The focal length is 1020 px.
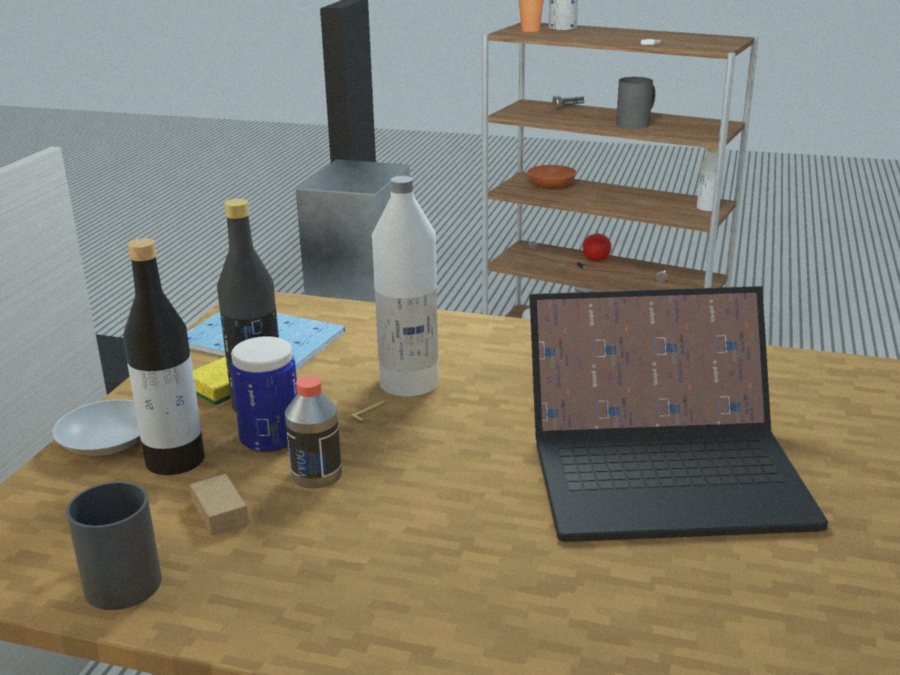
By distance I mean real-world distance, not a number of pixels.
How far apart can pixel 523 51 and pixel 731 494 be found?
1.86 meters

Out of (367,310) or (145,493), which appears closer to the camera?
(145,493)

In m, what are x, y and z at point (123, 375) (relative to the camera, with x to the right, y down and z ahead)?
(-0.869, 0.101, 2.723)

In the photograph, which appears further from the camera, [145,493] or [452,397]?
[452,397]

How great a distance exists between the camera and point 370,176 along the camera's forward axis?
323.5 cm

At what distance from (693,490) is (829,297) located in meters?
2.72

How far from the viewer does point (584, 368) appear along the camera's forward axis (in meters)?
1.36

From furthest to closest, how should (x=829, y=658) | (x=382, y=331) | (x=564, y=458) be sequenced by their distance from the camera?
1. (x=382, y=331)
2. (x=564, y=458)
3. (x=829, y=658)

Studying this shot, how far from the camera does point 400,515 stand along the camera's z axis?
1.22 metres

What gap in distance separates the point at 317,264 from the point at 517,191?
760 millimetres

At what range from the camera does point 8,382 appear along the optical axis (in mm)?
1776

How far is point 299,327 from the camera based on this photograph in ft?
5.48

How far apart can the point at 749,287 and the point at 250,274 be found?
2.185ft

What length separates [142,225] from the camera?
4517 millimetres

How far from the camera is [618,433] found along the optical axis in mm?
1351

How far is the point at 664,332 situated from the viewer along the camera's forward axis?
136.3 cm

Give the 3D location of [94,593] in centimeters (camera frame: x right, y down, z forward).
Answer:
(-37.2, 26.8, 107.0)
